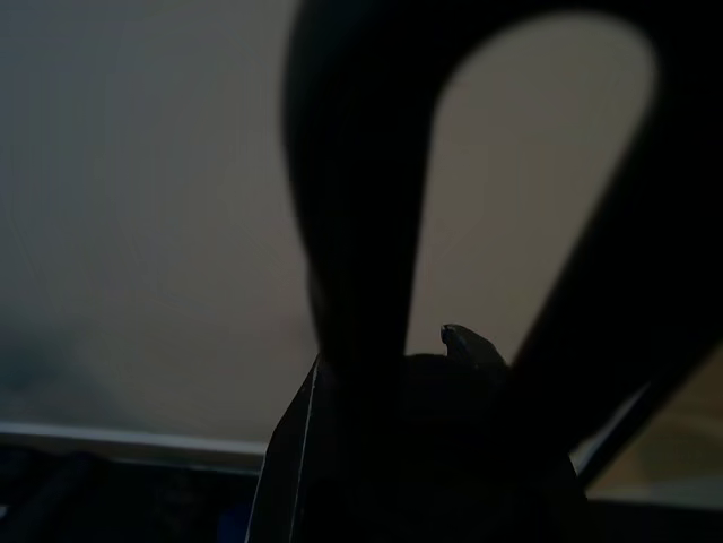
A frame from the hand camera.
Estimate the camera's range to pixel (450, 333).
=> 11.7 centimeters.
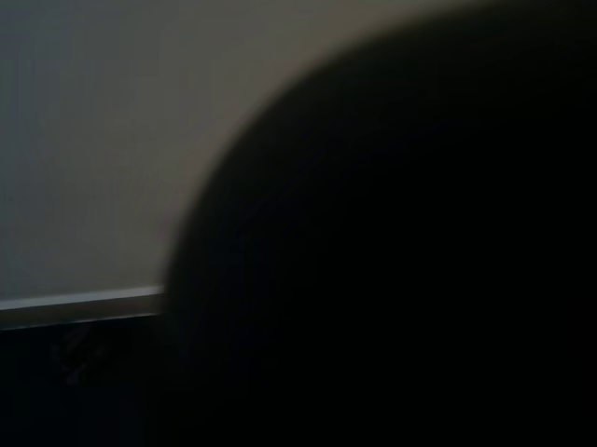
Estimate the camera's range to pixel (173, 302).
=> 15.0 centimeters.
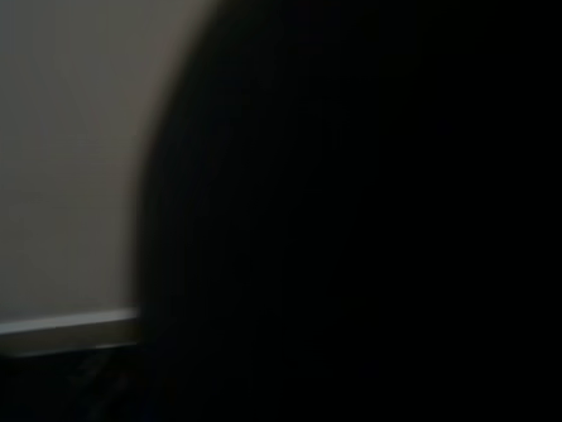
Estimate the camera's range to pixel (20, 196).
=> 50.4 centimeters.
